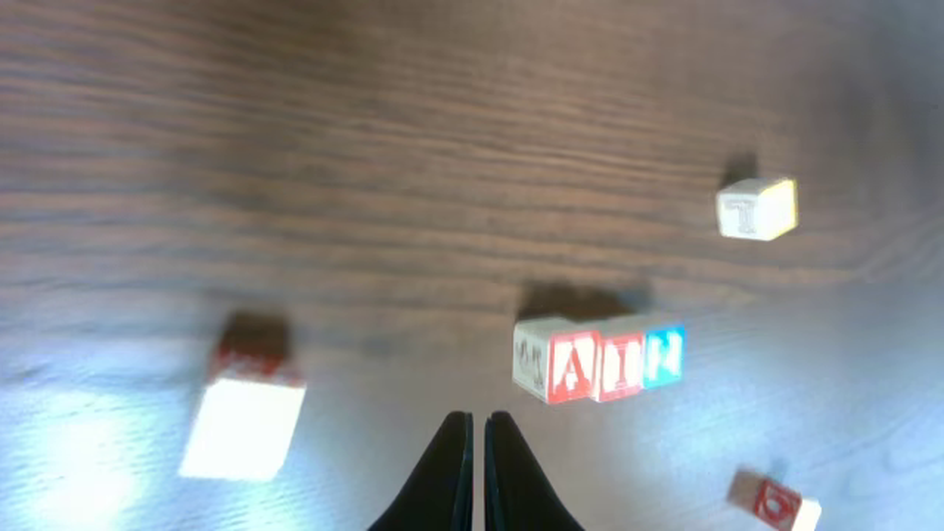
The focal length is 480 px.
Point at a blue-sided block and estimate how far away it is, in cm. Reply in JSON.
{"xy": [664, 359], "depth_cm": 25.4}
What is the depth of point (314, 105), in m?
0.183
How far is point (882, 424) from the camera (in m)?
0.471
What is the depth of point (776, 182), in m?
0.288
